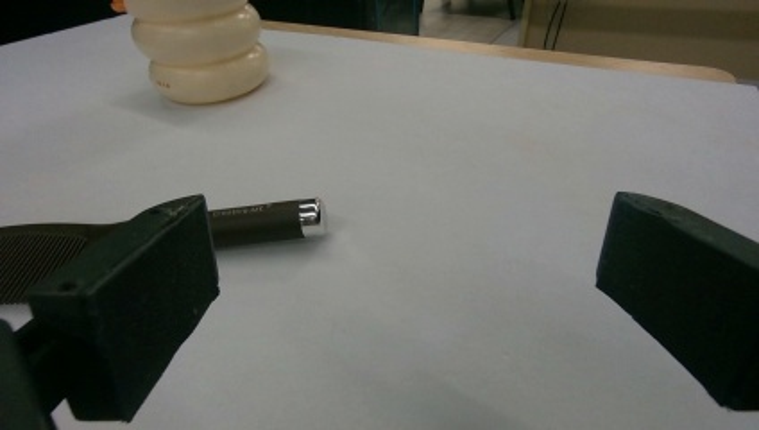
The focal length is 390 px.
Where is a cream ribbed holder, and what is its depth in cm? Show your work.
Location: (196, 34)
Endpoints: (142, 51), (265, 51)
Span in pixels = 265 - 142 = 123 px
True span ~ 9.6 cm
Depth = focal length * true span / span in pixels = 390 * 9.6 / 123 = 30.4 cm
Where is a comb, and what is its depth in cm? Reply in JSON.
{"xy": [40, 246], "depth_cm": 19.0}
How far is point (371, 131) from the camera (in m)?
0.28
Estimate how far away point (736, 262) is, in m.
0.06
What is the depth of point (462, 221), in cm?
19.9
